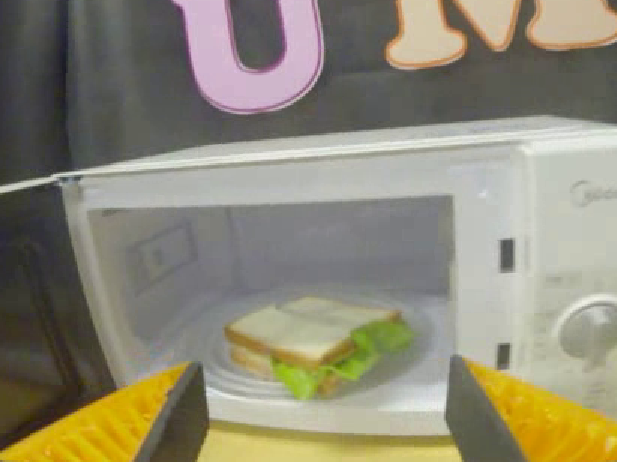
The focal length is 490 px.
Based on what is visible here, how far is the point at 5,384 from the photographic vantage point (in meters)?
0.266

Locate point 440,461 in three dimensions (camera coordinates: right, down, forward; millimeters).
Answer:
(91, 192, 306)

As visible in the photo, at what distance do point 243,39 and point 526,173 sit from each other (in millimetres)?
645

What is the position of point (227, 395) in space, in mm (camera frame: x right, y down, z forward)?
(-63, 146, 356)

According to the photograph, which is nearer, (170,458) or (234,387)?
(170,458)

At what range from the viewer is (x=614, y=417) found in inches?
9.83

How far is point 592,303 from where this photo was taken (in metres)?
0.231

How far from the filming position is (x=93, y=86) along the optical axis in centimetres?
88.2

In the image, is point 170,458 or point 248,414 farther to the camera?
point 248,414

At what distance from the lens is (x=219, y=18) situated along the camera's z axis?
74.4 cm

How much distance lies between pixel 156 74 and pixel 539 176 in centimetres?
77.3

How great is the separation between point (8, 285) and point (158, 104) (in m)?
0.639

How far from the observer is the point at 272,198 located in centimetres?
29.0

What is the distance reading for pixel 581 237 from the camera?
224 mm

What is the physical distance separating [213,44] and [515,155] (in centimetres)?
66.7

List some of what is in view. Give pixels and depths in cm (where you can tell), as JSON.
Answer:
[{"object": "sandwich", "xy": [319, 345], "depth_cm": 37.9}, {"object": "plate", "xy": [258, 383], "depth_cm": 37.2}, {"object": "microwave oven", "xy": [379, 263]}]

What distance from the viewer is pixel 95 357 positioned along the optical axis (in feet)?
1.128
